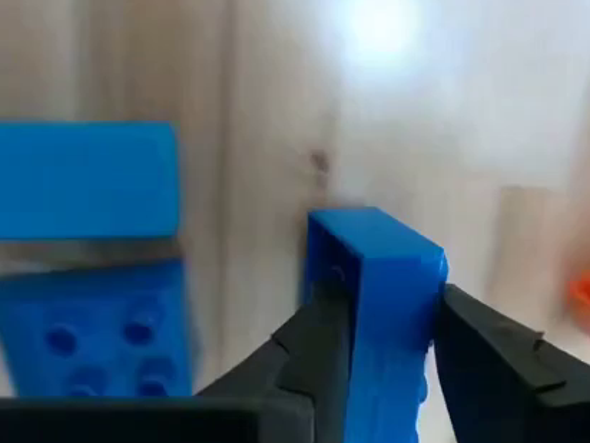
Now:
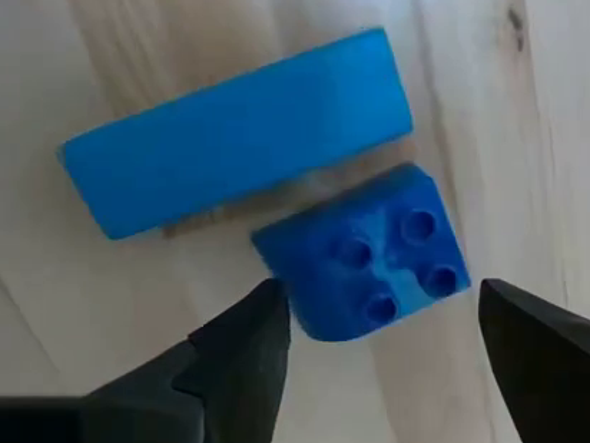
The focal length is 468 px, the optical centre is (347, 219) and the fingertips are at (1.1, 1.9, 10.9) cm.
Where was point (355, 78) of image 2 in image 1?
[128, 167]
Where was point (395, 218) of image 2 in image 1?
[129, 314]
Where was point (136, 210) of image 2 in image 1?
out of view
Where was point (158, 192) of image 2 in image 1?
out of view
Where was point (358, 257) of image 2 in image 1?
[69, 343]
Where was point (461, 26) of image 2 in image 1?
[265, 149]
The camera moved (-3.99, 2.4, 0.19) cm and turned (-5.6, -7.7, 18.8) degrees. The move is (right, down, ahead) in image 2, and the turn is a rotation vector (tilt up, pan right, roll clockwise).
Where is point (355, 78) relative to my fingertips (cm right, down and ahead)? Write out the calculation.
Match in image 1: (128, 167)
Lens distortion: small
With the camera's turn undone = (128, 167) rotated by (5.6, 7.7, -18.8) degrees = (186, 185)
Shift in x = 186 − 355 = -169 px
Pixels from centre = 186 − 347 = -161 px
Depth = (focal length × move right − pixels from centre × move ahead) / shift = (468 × (-3.99) − (-161) × 0.19) / (-169) = (-1867.32 − (-30.59)) / (-169) = -1836.73 / (-169) = 10.9 cm
Right of the camera = (x − centre x) × depth / focal length = (355 − 347) × 10.9 / 468 = 0.2 cm
Down from the camera = (y − centre y) × depth / focal length = (78 − 219) × 10.9 / 468 = -3.3 cm
From the fingertips = (right, down, depth) − fingertips = (0.2, -3.3, 10.9) − (1.1, 1.9, 10.9) = (-0.9, -5.2, 0.0) cm
Would closing now pinch that exact spot? no
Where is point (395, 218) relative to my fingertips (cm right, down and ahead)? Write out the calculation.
Match in image 1: (129, 314)
Lens distortion: small
With the camera's turn undone = (129, 314) rotated by (5.6, 7.7, -18.8) degrees = (236, 315)
Shift in x = 236 − 395 = -159 px
Pixels from centre = 236 − 347 = -111 px
Depth = (focal length × move right − pixels from centre × move ahead) / shift = (468 × (-3.99) − (-111) × 0.19) / (-159) = (-1867.32 − (-21.09)) / (-159) = -1846.23 / (-159) = 11.6 cm
Right of the camera = (x − centre x) × depth / focal length = (395 − 347) × 11.6 / 468 = 1.2 cm
Down from the camera = (y − centre y) × depth / focal length = (218 − 219) × 11.6 / 468 = 0.0 cm
From the fingertips = (right, down, depth) − fingertips = (1.2, 0.0, 11.6) − (1.1, 1.9, 10.9) = (0.1, -1.9, 0.7) cm
Would closing now pinch that exact spot? maybe
